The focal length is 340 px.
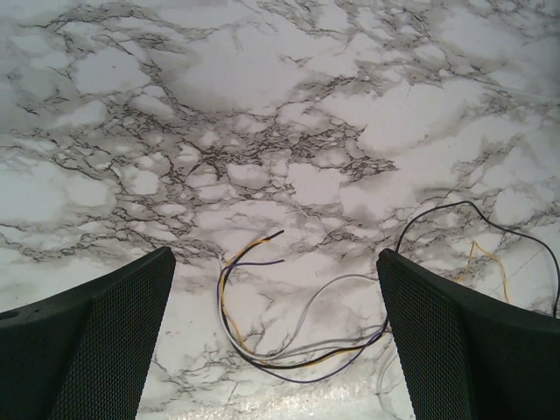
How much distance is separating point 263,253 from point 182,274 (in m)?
0.074

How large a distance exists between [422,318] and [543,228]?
43.8 centimetres

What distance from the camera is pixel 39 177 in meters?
0.267

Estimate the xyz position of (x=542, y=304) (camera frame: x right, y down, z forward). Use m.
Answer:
(0.324, 0.116, 0.419)

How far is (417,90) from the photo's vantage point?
385 millimetres

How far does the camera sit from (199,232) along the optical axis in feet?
0.986

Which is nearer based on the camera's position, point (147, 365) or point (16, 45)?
point (147, 365)

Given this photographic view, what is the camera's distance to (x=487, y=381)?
0.072 m

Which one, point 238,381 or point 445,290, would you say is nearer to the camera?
point 445,290

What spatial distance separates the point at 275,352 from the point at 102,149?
232 millimetres

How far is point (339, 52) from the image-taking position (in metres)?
0.358

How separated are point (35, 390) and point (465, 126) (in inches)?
17.78

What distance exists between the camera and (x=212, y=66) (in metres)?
0.315

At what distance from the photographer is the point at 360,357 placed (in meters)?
0.338

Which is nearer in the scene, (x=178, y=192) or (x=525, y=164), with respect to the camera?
(x=178, y=192)

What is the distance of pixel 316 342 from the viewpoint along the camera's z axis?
1.068ft

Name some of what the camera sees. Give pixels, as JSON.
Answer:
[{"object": "wires", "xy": [260, 357]}]

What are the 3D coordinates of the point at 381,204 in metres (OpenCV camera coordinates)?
(0.107, -0.007, 0.359)
